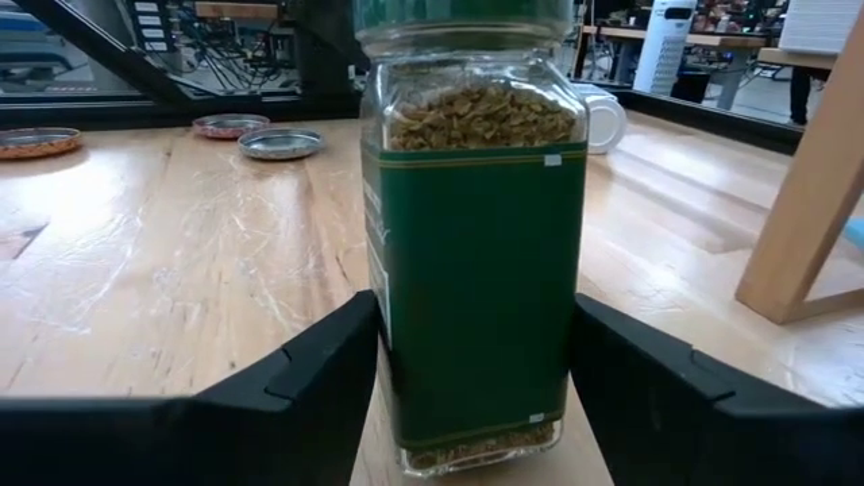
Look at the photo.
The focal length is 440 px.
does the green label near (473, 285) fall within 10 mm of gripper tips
no
